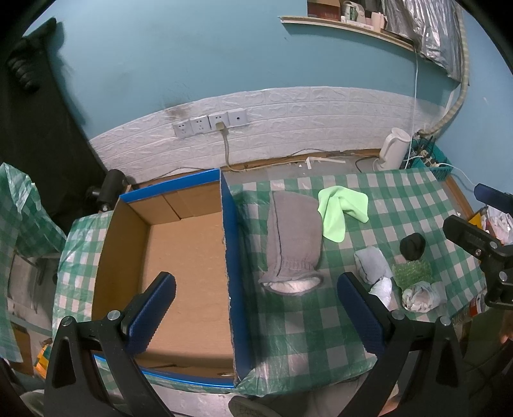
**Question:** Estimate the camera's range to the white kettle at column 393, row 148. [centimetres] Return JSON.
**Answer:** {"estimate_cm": 76.6}

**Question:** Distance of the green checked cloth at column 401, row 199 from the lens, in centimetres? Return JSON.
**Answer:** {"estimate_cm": 39.1}

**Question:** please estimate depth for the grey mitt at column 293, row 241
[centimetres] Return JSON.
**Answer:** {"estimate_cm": 29.5}

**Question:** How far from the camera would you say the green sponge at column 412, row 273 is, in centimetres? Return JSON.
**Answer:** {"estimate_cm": 28.2}

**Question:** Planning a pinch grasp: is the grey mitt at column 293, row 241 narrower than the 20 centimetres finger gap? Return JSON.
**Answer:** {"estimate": true}

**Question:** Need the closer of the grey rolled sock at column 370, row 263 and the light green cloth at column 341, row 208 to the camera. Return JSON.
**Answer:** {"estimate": "grey rolled sock"}

